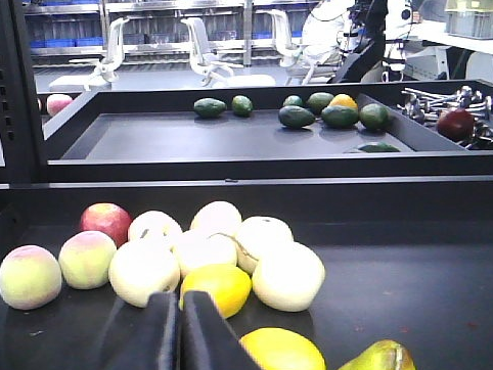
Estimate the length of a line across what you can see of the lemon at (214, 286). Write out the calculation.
Actual size ≈ 7.5 cm
Endpoints: (185, 277), (247, 297)
Size in pixels = √((247 − 185)² + (297 − 277)²) = 65 px
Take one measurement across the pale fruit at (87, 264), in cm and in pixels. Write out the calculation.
Actual size ≈ 7.6 cm
Endpoints: (87, 231), (87, 288)
Size in pixels = 288 − 231 = 57 px
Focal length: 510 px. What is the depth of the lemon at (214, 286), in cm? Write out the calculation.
Depth = focal length × actual size / size in pixels = 510 × 7.5 / 65 = 58.8 cm
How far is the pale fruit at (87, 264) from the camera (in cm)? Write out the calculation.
Depth = focal length × actual size / size in pixels = 510 × 7.6 / 57 = 68.0 cm
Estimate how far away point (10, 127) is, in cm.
82.5
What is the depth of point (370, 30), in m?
2.299
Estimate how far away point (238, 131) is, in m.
1.333
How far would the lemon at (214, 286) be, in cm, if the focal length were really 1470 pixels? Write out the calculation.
Depth = focal length × actual size / size in pixels = 1470 × 7.5 / 65 = 169.6 cm
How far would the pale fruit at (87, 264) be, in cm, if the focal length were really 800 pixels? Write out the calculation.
Depth = focal length × actual size / size in pixels = 800 × 7.6 / 57 = 106.7 cm
